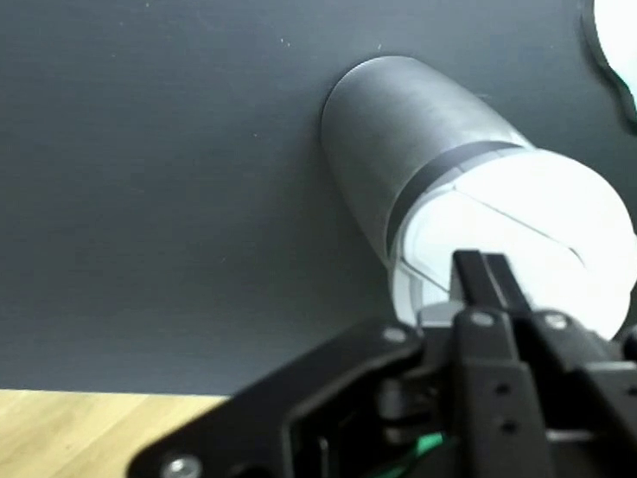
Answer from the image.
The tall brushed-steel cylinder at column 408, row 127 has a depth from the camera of 275 millimeters.
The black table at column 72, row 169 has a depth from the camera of 425 millimeters.
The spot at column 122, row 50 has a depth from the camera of 399 millimeters.
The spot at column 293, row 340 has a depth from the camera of 492 millimeters.
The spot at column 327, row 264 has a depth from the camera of 469 millimeters.
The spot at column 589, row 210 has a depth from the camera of 210 millimeters.
